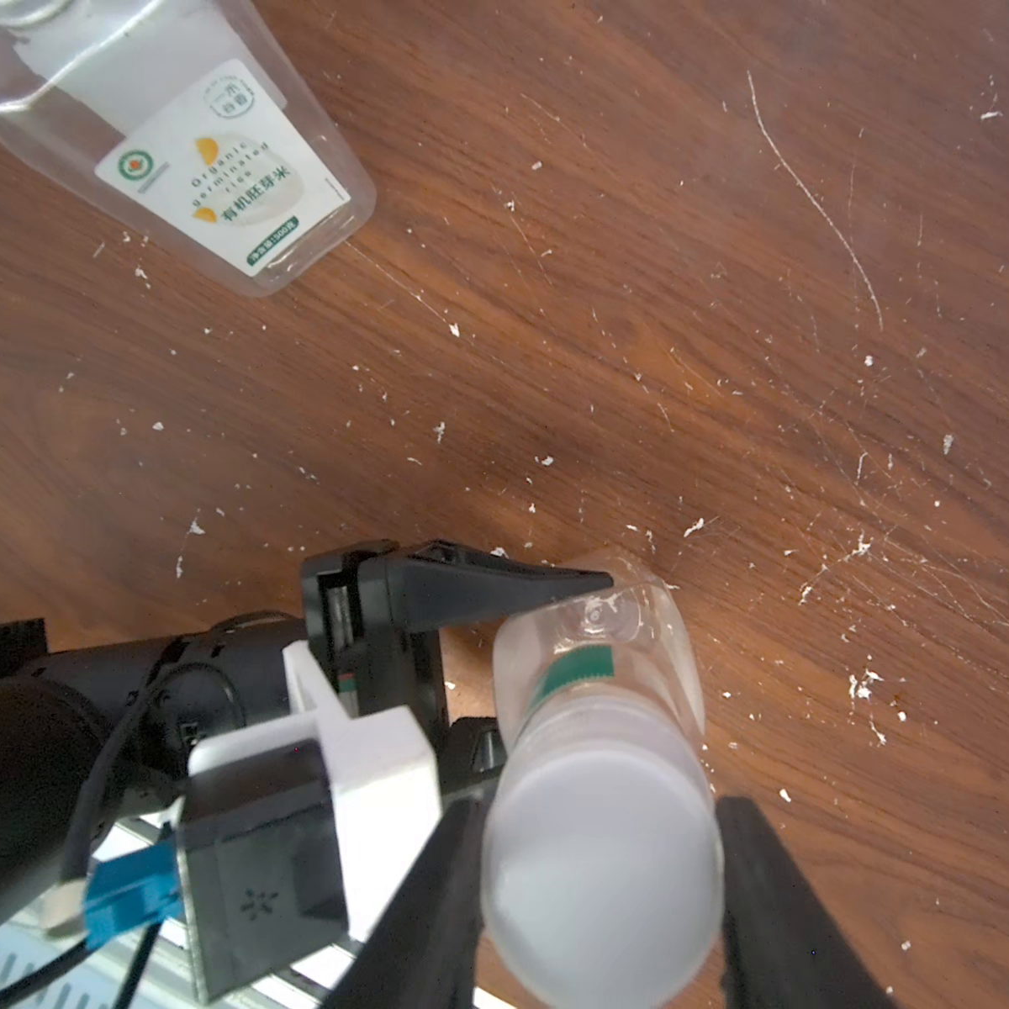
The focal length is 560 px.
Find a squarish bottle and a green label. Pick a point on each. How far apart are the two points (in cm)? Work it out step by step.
Squarish bottle: at (602, 849), depth ≈ 8.1 cm
Green label: at (288, 225), depth ≈ 25.6 cm
Difference across the image ≈ 21.4 cm
Depth difference = 25.6 - 8.1 = 17.5 cm
Total distance = √(difference across the image² + depth difference²) = √(21.4² + 17.5²) = 27.6 cm
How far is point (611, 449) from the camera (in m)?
0.294
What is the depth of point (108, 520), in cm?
29.5
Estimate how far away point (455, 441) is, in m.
0.294
